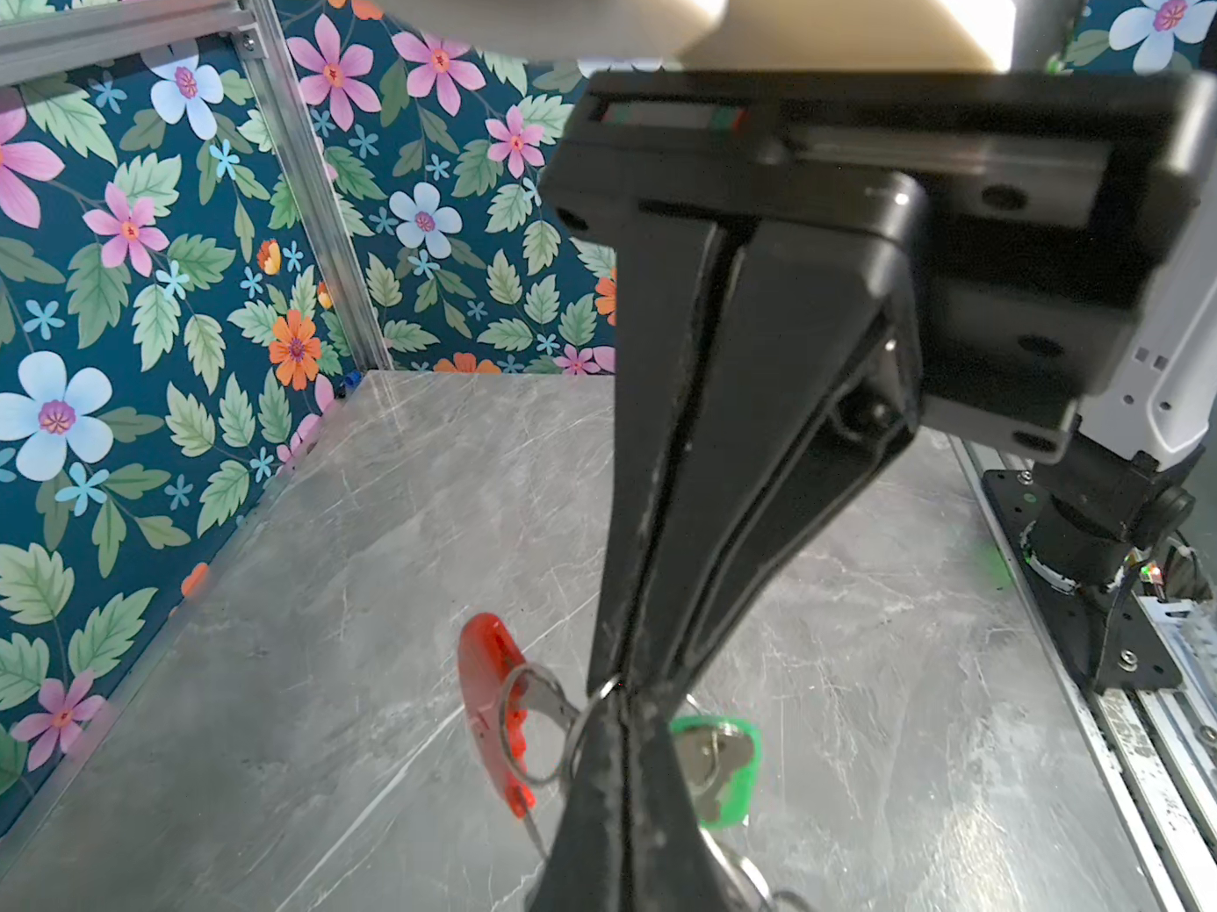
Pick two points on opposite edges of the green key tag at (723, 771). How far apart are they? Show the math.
Real size ≈ 2.1 cm
Opposite edges: (710, 715), (737, 824)
Apparent size = √((737 − 710)² + (824 − 715)²) = 112 px
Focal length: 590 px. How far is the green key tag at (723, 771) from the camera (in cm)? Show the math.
Distance = focal length × real size ÷ apparent size = 590 × 2.1 ÷ 112 = 11.1 cm
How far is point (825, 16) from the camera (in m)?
0.075
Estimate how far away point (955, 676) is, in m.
0.438
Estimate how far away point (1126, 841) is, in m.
0.358
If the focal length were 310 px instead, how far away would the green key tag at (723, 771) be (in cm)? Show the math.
Distance = focal length × real size ÷ apparent size = 310 × 2.1 ÷ 112 = 5.8 cm
